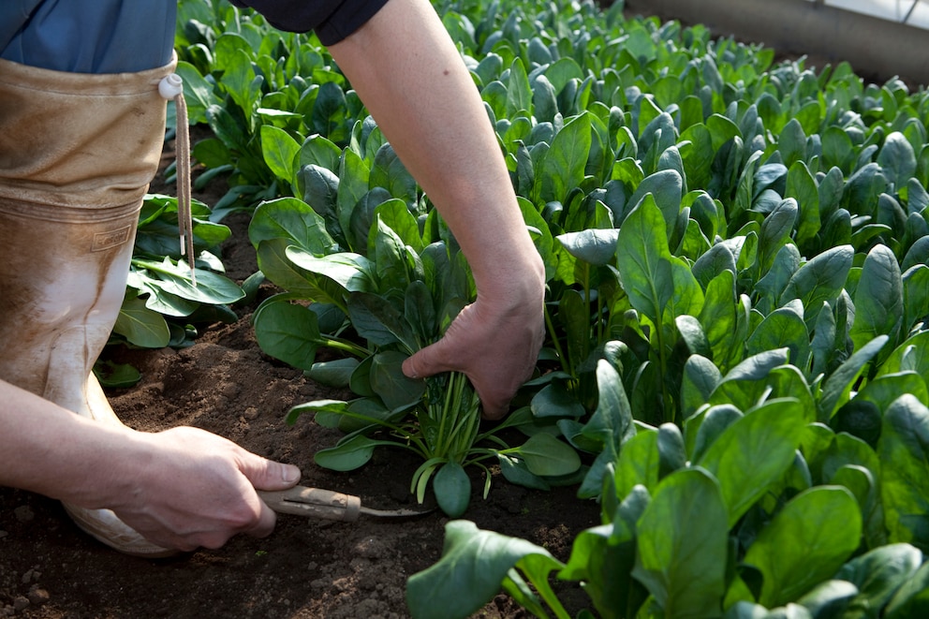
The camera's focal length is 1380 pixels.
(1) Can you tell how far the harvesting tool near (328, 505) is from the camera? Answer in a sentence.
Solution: The camera depth at the harvesting tool near (328, 505) is 104.6 cm.
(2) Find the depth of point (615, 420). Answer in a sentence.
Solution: The picture puts point (615, 420) at a depth of 90.7 cm.
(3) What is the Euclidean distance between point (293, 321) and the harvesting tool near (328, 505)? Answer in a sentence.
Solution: A straight line from point (293, 321) to the harvesting tool near (328, 505) would be 17.3 cm long.
